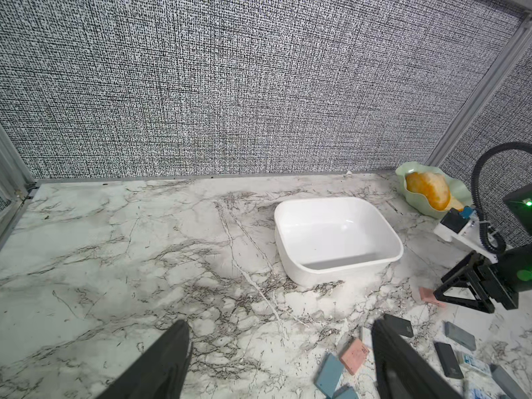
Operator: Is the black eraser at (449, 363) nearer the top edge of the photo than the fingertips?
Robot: No.
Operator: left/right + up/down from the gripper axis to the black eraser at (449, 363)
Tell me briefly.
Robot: Shift 268 mm right and 276 mm down.
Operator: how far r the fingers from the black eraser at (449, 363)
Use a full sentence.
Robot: The black eraser at (449, 363) is located 410 mm from the end effector's fingertips.
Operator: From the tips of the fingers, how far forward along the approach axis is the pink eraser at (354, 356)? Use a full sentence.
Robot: The fingertips would draw level with the pink eraser at (354, 356) after a forward move of 134 mm.
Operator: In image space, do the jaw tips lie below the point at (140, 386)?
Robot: No.
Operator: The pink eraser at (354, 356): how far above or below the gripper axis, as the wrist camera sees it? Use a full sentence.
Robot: On the wrist cam picture, the pink eraser at (354, 356) is away from where the fingers aim, vertically, by 248 mm down.
